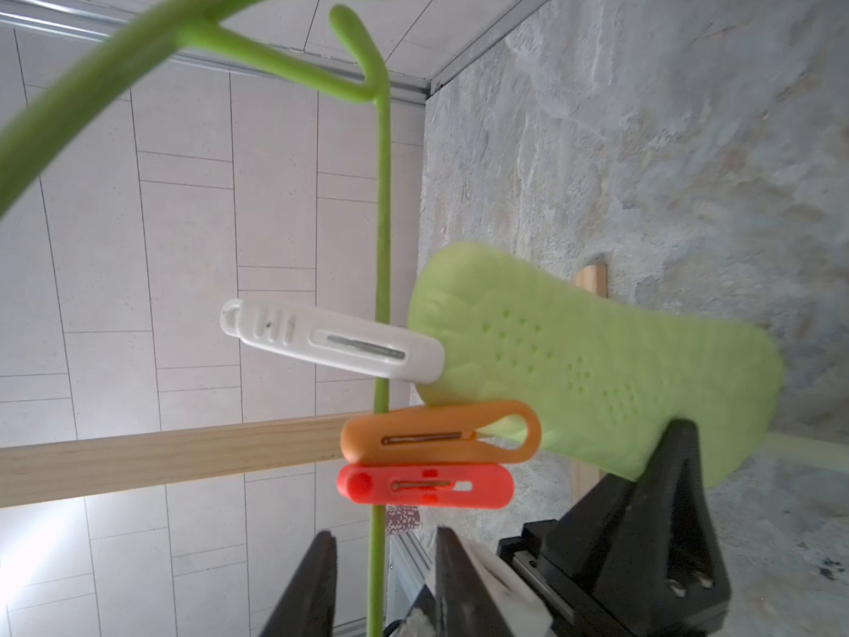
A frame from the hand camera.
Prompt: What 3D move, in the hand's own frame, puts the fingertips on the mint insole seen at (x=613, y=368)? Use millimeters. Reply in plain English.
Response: To get to the mint insole seen at (x=613, y=368): 91mm right, 12mm up and 63mm forward.

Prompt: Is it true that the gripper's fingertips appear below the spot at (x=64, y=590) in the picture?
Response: No.

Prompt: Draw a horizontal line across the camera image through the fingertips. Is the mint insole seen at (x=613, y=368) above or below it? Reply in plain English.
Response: In the camera image, the mint insole seen at (x=613, y=368) is above the fingertips.

